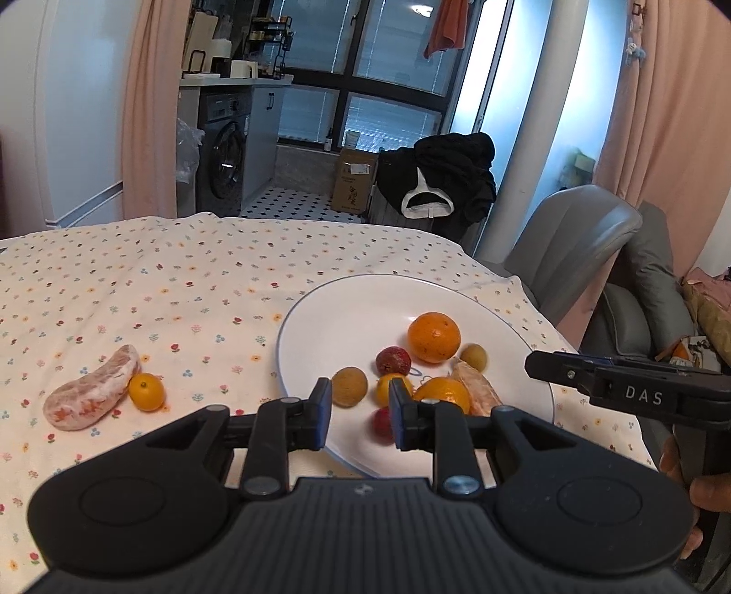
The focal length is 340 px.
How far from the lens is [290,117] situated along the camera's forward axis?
2.38 metres

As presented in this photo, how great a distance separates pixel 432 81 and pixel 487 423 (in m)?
2.73

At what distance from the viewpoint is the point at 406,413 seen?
0.11 m

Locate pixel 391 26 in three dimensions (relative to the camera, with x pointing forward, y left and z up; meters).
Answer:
(1.904, -0.222, 2.094)

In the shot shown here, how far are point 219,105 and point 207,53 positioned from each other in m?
0.30

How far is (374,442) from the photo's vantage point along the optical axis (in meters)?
0.20

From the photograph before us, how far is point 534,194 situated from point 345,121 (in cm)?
183.9

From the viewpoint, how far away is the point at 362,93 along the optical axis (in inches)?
88.30

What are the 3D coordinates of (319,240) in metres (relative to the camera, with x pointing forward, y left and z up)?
(0.424, 0.055, 0.083)

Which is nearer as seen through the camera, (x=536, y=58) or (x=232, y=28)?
(x=536, y=58)

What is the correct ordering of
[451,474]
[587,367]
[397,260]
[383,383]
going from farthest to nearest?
1. [397,260]
2. [383,383]
3. [587,367]
4. [451,474]

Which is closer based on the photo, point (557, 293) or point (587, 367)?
point (587, 367)

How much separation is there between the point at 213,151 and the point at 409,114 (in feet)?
5.27

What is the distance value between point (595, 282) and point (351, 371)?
110.4 centimetres

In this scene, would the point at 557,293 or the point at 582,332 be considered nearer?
the point at 557,293

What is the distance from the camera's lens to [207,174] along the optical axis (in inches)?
56.26

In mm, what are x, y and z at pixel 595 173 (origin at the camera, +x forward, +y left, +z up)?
(935, -829, 469)

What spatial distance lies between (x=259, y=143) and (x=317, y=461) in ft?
7.55

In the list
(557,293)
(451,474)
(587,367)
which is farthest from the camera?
(557,293)

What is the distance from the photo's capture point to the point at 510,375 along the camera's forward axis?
0.26 meters

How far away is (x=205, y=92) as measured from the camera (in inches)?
45.76

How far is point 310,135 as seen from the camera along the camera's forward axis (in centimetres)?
246.3

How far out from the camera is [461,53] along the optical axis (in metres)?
1.94
